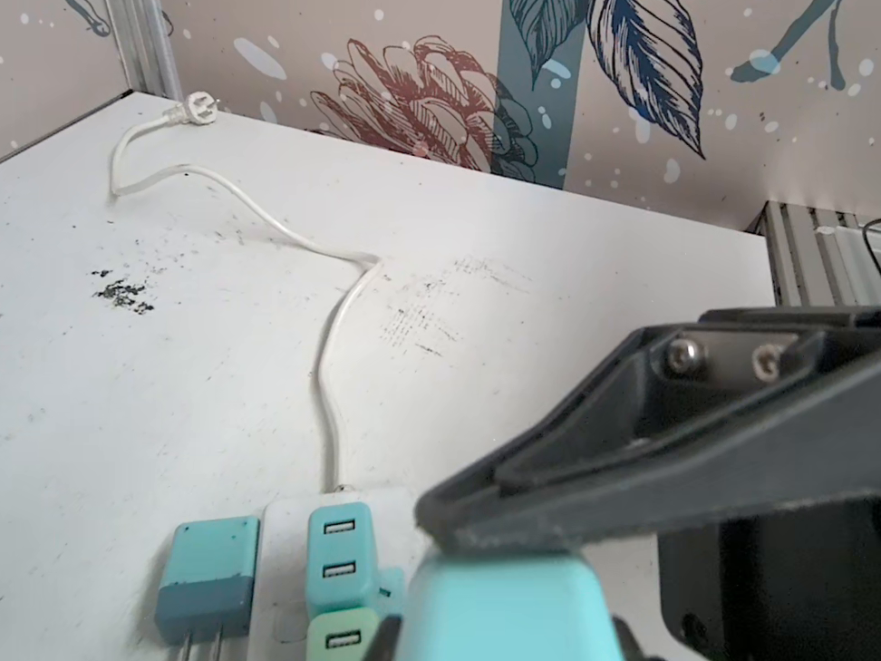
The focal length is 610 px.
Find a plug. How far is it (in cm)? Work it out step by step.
Location: (199, 601)
Edges: (159, 586), (252, 596)
Span in the image = sqrt((252 - 159)^2 + (596 - 586)^2) = 94 px
Actual span ≈ 4.1 cm
Depth = focal length * actual span / span in the image = 610 * 4.1 / 94 = 26.6 cm
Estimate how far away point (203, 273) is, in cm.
47.8
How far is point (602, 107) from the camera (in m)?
0.63
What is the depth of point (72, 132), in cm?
61.5
